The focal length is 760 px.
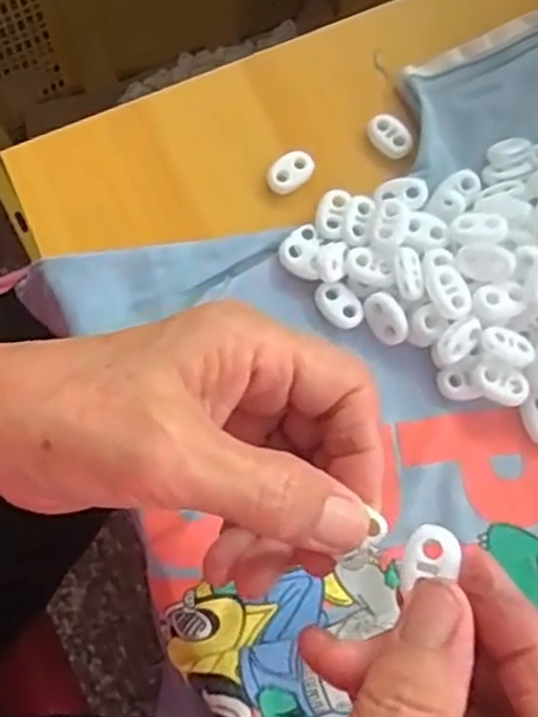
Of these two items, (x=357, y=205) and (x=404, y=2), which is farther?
(x=404, y=2)

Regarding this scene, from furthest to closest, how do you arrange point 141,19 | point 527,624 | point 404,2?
point 141,19 → point 404,2 → point 527,624

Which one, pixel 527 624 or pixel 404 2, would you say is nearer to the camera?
pixel 527 624

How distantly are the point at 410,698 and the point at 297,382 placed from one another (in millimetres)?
86

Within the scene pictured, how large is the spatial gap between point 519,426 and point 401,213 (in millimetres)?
100

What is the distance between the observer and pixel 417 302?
32.2 cm

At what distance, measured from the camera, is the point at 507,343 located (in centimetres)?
31.7

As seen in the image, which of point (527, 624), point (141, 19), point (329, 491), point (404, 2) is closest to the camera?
point (527, 624)

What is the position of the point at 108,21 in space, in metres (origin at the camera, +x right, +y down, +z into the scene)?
(-0.166, -0.348, 0.749)

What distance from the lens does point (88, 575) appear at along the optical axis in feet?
2.652

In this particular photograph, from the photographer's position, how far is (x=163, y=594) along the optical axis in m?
0.302

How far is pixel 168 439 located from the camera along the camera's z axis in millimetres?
197

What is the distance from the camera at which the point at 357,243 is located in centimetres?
32.5

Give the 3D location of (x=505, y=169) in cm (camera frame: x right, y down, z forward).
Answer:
(10.4, -8.4, 33.8)

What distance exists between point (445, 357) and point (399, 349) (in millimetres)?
21

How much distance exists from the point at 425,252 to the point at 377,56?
10.5cm

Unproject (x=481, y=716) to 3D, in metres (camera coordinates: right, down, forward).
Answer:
(0.057, 0.096, 0.223)

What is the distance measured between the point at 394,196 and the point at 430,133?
0.046 metres

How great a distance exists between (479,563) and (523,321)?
0.450ft

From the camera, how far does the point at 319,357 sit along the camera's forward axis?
23.0 centimetres

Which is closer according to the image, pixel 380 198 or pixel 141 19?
pixel 380 198

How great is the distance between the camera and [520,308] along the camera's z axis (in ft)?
1.041

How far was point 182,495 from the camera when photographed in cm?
20.1
